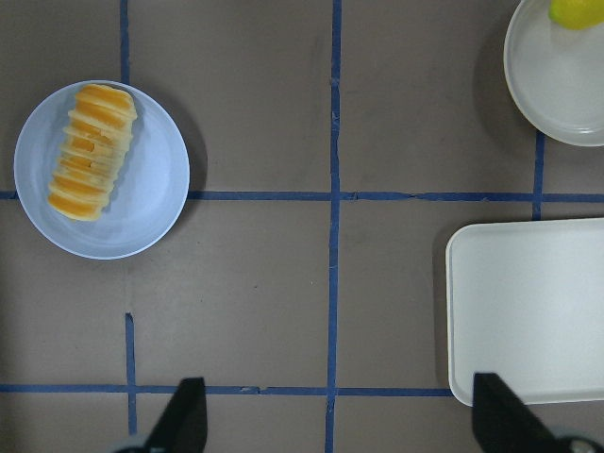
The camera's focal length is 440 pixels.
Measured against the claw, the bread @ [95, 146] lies left.
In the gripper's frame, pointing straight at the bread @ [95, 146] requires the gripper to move up.
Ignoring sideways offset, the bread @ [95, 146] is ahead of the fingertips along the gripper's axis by 325 mm.
